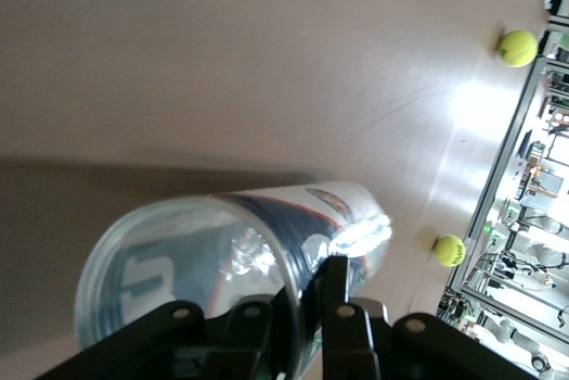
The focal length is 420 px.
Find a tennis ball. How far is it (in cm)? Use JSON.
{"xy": [449, 248], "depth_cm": 91.5}
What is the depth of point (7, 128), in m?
0.13
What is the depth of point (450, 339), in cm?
10.4
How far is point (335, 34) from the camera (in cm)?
28.2
